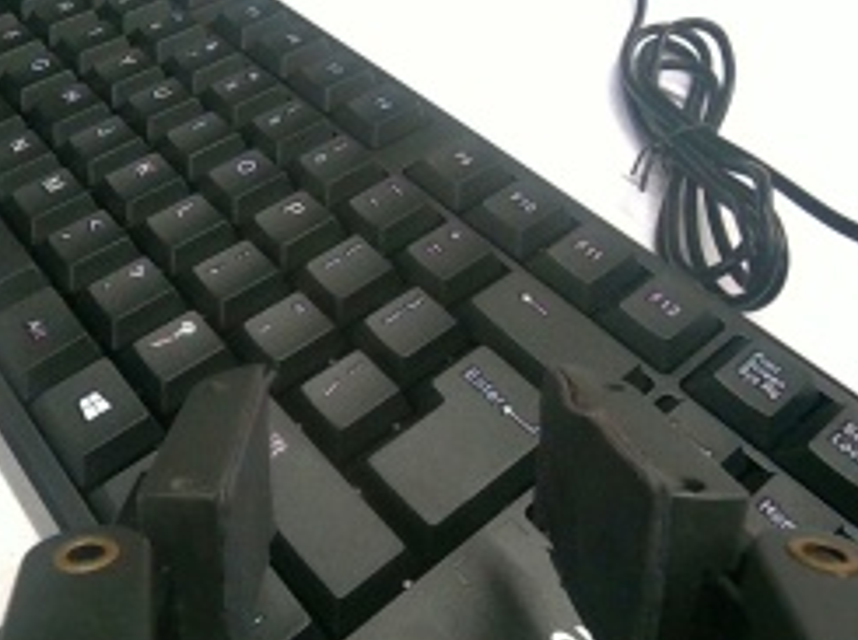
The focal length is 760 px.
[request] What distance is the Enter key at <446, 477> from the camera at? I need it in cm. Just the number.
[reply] 12.8
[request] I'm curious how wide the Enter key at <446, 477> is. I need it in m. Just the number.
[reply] 0.021
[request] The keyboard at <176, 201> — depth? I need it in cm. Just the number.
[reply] 17.3
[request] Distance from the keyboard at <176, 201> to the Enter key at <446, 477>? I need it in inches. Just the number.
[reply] 3.6
